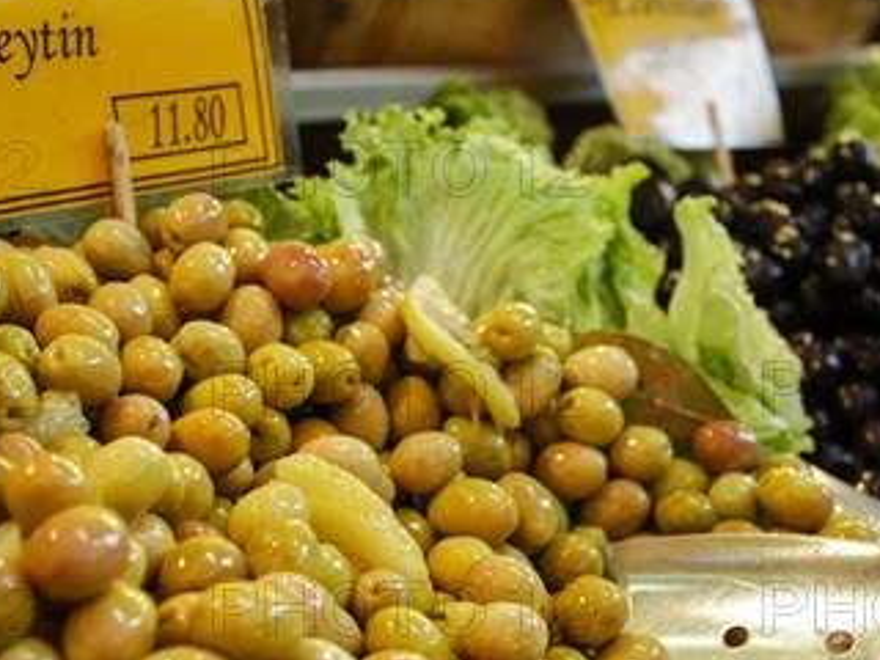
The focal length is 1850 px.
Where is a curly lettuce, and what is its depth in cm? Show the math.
Location: (732, 334)
Endpoints: (677, 204), (787, 452)
Size in pixels = √((787 − 677)² + (452 − 204)²) = 271 px
True size ≈ 7.8 cm
Depth = focal length × true size ÷ size in pixels = 1850 × 7.8 ÷ 271 = 53.2 cm
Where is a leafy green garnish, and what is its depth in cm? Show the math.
Location: (548, 251)
Endpoints: (345, 152), (796, 361)
Size in pixels = √((796 − 345)² + (361 − 152)²) = 497 px
True size ≈ 14.5 cm
Depth = focal length × true size ÷ size in pixels = 1850 × 14.5 ÷ 497 = 54.0 cm
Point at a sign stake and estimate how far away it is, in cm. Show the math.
Location: (122, 171)
Endpoints: (114, 122), (130, 224)
Size in pixels = √((130 − 114)² + (224 − 122)²) = 103 px
True size ≈ 2.5 cm
Depth = focal length × true size ÷ size in pixels = 1850 × 2.5 ÷ 103 = 44.9 cm
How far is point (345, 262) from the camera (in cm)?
44.3
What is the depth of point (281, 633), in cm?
34.3
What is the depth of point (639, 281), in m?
0.552
